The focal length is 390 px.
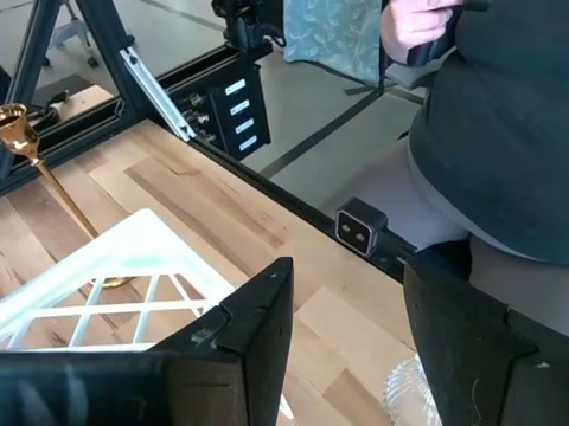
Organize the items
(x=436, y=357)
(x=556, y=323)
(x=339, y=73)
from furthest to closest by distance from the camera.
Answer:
(x=339, y=73) → (x=556, y=323) → (x=436, y=357)

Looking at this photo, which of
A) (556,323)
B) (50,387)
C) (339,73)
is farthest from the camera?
(339,73)

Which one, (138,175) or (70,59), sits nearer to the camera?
(138,175)

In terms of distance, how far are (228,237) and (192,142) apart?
0.684 feet

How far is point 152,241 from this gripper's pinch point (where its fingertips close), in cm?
18.3

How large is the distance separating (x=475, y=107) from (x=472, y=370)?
1.839 feet

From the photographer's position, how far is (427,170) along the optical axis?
0.664 m

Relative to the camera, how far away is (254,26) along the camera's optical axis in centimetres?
72.1

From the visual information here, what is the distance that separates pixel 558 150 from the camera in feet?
1.538

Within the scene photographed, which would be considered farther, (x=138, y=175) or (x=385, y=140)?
(x=385, y=140)

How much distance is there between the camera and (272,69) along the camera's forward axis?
2.694m

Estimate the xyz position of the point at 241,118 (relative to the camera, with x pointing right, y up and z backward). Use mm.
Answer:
(-85, 190, -785)

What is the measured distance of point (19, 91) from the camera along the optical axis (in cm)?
51.9

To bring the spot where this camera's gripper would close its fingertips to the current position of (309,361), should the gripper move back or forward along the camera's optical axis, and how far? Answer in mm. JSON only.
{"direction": "forward", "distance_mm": 236}

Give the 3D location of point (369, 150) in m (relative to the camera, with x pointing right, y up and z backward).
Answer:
(0.436, 0.318, -1.938)

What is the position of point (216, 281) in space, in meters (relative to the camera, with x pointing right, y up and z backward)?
(-0.040, -0.040, -0.231)

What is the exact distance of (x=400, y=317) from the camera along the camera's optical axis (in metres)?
0.360

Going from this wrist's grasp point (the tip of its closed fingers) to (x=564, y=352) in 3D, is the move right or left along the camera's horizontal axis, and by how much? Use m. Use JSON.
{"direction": "right", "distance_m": 0.024}

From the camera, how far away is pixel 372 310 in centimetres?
36.9

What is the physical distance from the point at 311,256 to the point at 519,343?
367 millimetres

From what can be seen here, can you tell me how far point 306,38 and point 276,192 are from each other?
2468 millimetres

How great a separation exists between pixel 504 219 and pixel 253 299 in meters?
0.600

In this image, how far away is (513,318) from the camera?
6.6 centimetres

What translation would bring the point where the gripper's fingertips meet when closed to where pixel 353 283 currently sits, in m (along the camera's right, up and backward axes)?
(0.053, -0.053, -0.285)

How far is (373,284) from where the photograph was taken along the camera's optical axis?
1.274 feet

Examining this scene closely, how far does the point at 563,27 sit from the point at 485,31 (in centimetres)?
9.2

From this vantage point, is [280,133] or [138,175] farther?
[280,133]
